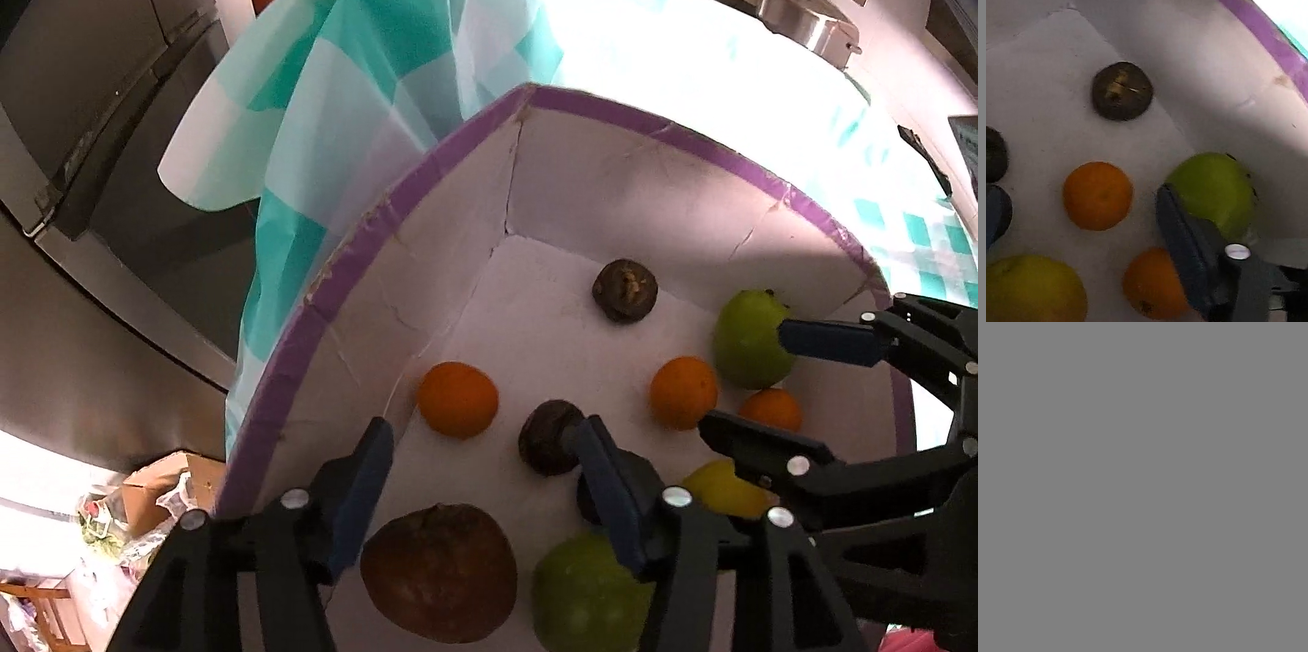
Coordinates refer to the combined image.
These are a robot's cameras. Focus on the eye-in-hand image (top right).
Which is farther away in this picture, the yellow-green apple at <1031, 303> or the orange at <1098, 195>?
orange
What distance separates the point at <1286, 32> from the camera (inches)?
10.9
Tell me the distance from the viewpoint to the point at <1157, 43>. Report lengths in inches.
7.3
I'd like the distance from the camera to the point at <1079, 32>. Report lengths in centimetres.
22.0
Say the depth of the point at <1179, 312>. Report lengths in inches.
6.4
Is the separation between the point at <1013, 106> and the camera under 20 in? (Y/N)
Y
